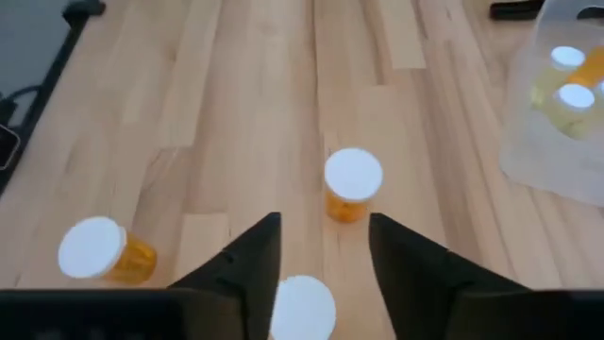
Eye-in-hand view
Prompt: What's the camera's distance to the surface at (71, 252) in cm? Number only.
Response: 21.4

Prompt: how far apart the surface at (345, 156) and the surface at (180, 16)
Give it in cm. Number only.
Response: 35.8

Prompt: The surface at (511, 228) is less than 50 cm from camera, true? (yes/no)
Response: yes

Prompt: Which is closer to the camera if you compare the surface at (289, 37) and the surface at (345, 156)?
Response: surface at (345, 156)

Prompt: Estimate the true distance between the surface at (362, 147) and the surface at (544, 211). Give it in cm. Number only.
Response: 17.7

Prompt: If you stretched a string from the surface at (289, 37) straight to the surface at (71, 252), how long would it be in cm? Number only.
Response: 34.1

Prompt: distance camera the surface at (544, 211)
Give it in cm. Number only.
Response: 28.3

Prompt: Less than 20 cm from the camera: is that where the surface at (362, 147) is? (yes/no)
Response: no

